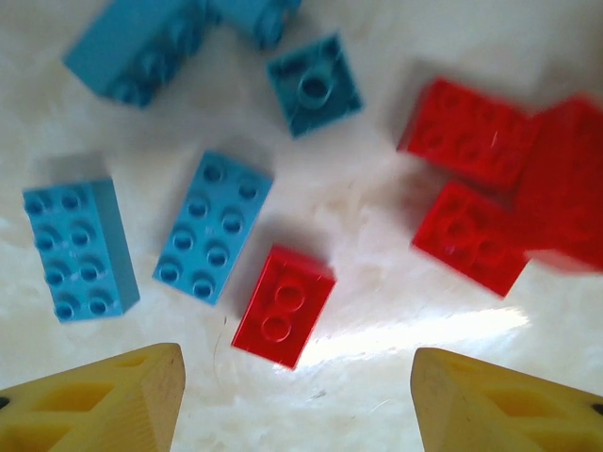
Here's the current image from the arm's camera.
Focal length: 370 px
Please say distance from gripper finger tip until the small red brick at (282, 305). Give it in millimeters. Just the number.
72

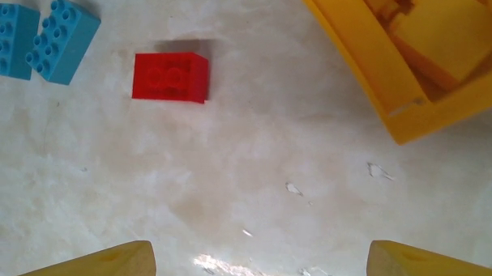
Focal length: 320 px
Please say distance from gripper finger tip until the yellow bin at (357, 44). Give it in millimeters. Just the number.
113

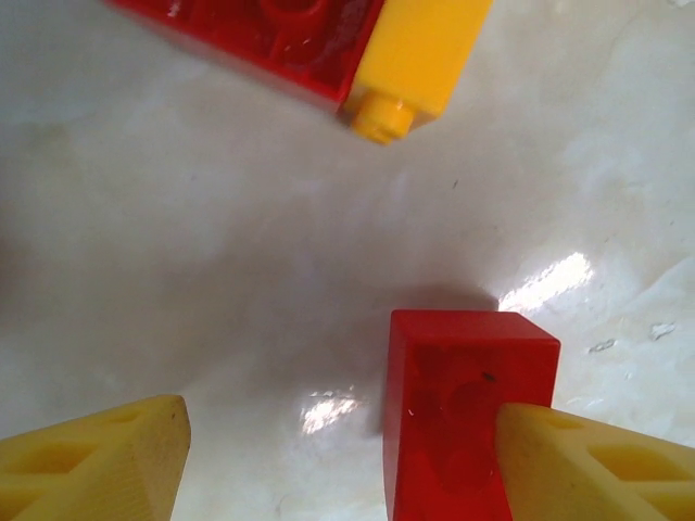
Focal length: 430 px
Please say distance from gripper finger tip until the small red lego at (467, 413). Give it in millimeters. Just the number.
26

